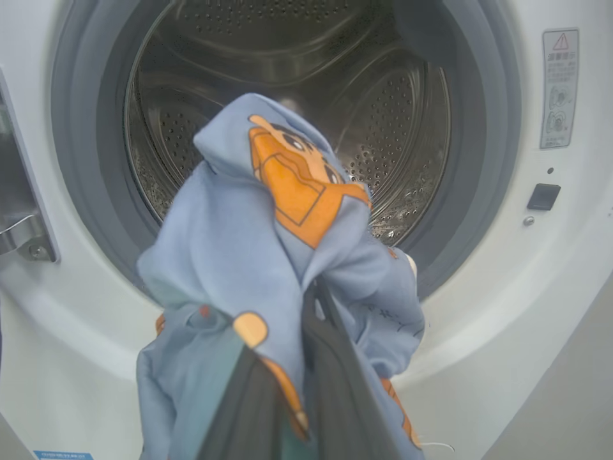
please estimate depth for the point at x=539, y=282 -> 27.9 cm.
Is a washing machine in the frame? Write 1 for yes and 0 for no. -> 1
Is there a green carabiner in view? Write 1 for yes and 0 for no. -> 0
